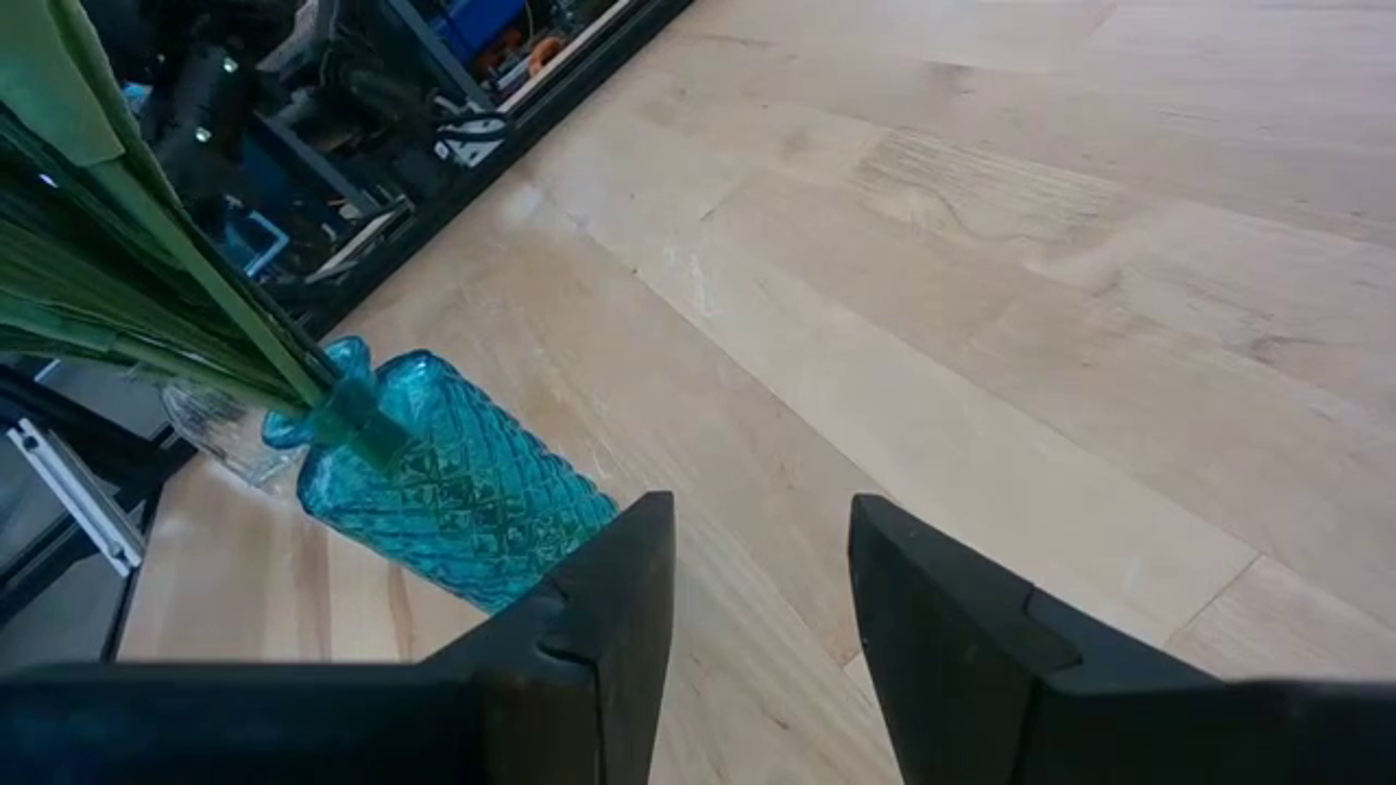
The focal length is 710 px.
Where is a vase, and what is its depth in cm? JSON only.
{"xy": [428, 478], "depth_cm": 19.1}
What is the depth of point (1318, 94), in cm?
23.0
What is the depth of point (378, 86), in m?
0.567
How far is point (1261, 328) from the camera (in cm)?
19.5
